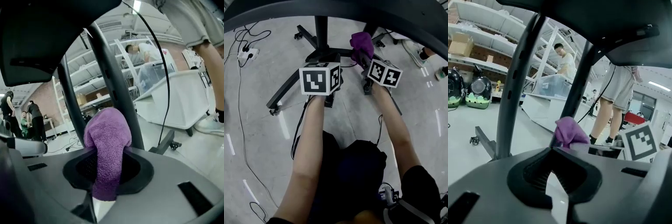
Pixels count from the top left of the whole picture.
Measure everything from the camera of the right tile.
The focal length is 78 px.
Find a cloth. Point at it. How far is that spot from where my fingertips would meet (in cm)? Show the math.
Where the fingertips would meet: at (554, 145), depth ~ 11.0 cm
Cloth: at (571, 132), depth ~ 19.0 cm
Ahead = object depth - fingertip depth = 19.0 - 11.0 = 8.0 cm
Right of the fingertips ~ 4.7 cm
Down from the fingertips ~ 0.5 cm
Straight-line distance = sqrt(ahead**2 + right**2 + down**2) = sqrt(8.0**2 + 4.7**2 + 0.5**2) = 9.3 cm
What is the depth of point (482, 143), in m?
0.303
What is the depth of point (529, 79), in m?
1.403
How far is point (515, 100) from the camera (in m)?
0.188
